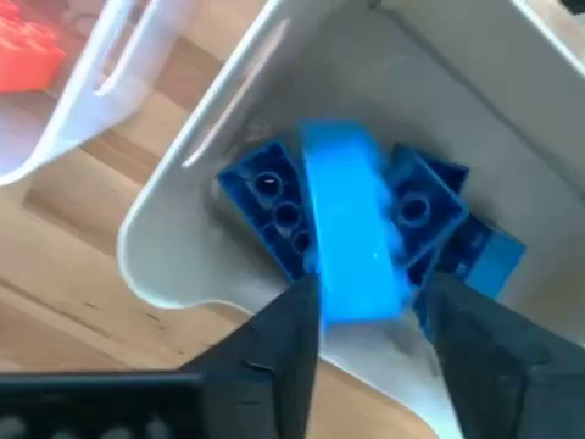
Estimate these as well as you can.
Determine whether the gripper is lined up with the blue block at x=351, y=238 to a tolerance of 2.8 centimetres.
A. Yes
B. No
A
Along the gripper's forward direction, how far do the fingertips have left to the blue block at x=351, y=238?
0.009 metres
